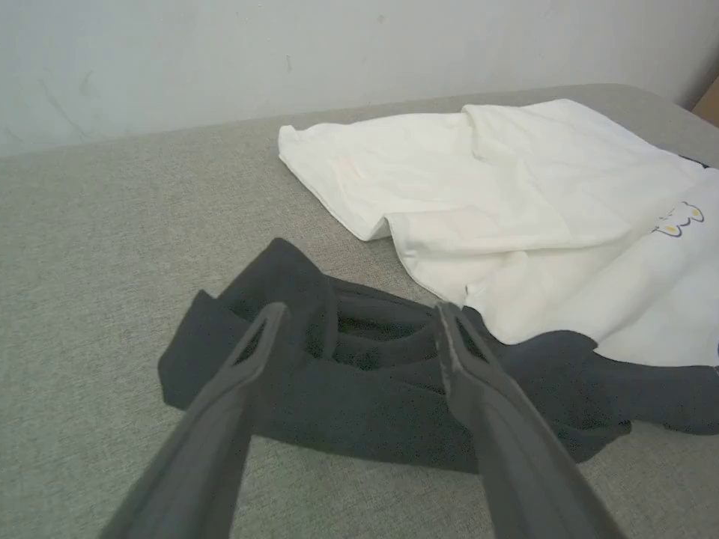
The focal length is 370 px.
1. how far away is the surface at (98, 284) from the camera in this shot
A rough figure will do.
20cm
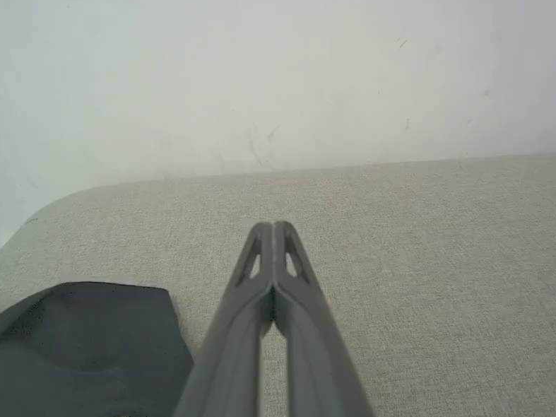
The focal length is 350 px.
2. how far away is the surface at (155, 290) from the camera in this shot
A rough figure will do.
27cm
